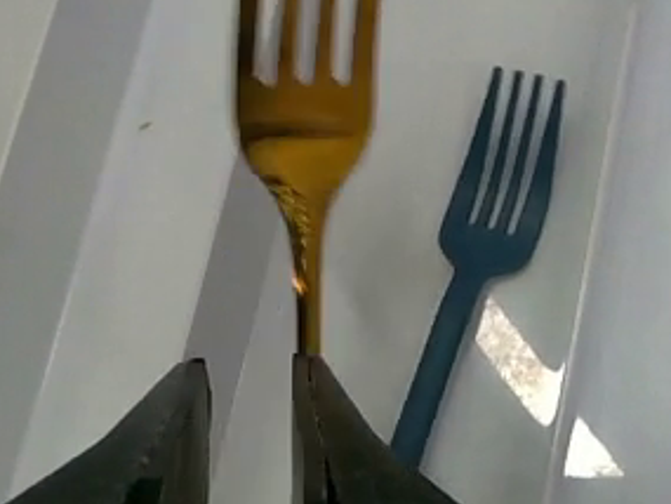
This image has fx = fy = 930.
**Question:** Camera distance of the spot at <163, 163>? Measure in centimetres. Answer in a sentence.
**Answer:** The camera sees the spot at <163, 163> at a depth of 26 cm.

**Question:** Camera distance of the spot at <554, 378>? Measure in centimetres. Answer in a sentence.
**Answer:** The camera sees the spot at <554, 378> at a depth of 21 cm.

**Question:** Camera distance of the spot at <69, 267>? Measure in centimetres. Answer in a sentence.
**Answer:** The camera sees the spot at <69, 267> at a depth of 25 cm.

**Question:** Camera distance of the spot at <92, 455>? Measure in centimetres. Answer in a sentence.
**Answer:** The camera sees the spot at <92, 455> at a depth of 10 cm.

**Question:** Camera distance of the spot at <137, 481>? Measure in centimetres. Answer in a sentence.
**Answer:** The camera sees the spot at <137, 481> at a depth of 9 cm.

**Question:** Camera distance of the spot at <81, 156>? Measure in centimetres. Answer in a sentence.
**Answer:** The camera sees the spot at <81, 156> at a depth of 25 cm.

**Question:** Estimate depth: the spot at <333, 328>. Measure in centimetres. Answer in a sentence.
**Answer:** As far as I can tell, the spot at <333, 328> is 23 cm from the camera.

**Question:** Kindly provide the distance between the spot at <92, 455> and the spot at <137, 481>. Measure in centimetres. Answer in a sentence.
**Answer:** The distance of the spot at <92, 455> from the spot at <137, 481> is about 1 cm.

